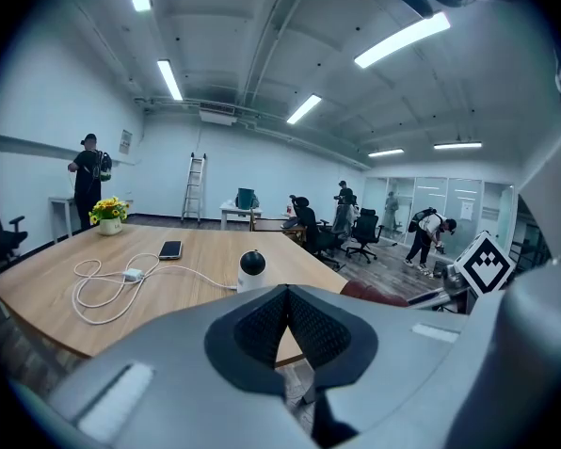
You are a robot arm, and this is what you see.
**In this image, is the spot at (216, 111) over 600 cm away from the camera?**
no

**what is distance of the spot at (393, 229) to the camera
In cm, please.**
approx. 424 cm

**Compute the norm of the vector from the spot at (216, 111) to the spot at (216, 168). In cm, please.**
approx. 151 cm

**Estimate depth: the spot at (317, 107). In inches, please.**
approx. 125 in

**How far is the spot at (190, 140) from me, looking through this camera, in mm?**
approx. 3203 mm

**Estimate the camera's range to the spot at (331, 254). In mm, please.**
approx. 2600 mm

